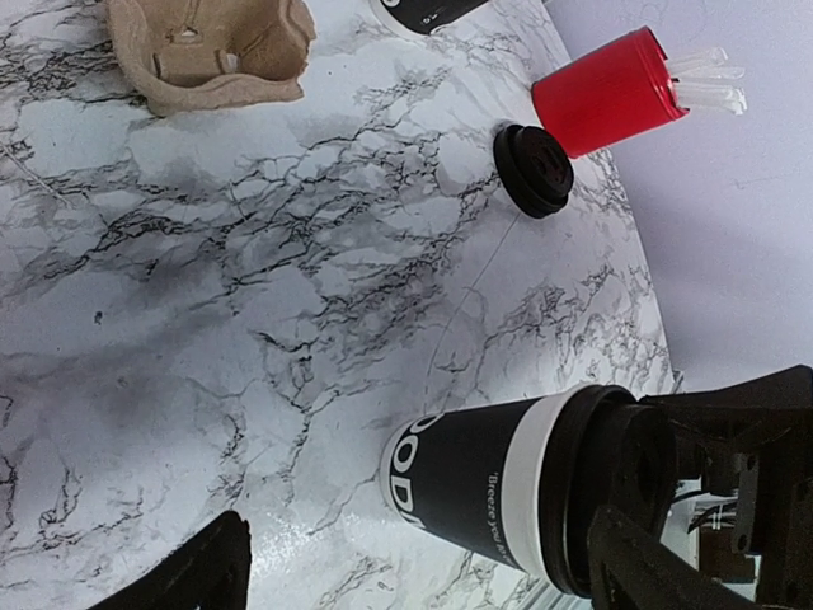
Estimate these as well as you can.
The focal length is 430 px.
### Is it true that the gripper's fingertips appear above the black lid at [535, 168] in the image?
No.

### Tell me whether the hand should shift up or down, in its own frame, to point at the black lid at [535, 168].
Move the gripper up.

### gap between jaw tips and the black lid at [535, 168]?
That's about 12.4 in.

